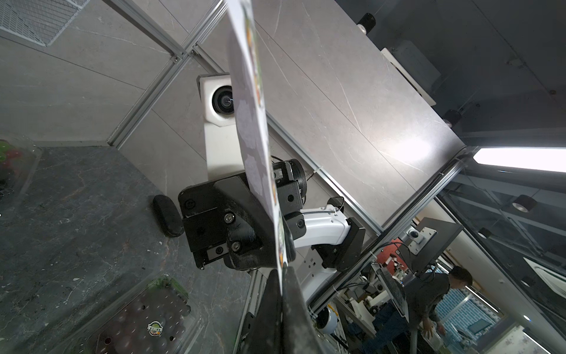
Q1. I'd like the distance from the camera to the spot at pixel (437, 247).
A1. 26 in

Q2. How far is the spot at pixel (97, 272) from where the picture was taken?
A2. 16 in

Q3. What's the range from the camera to the spot at pixel (134, 282)?
A3. 18 in

Q4. How much distance lies between the spot at pixel (213, 236) and the spot at pixel (121, 256), point to point?
A4. 19 in

Q5. Is distance camera to the spot at pixel (213, 236) smaller than 11 in?
A5. yes

Q6. Please tell me the depth of the spot at pixel (121, 256) as seen from the camera.
A6. 18 in

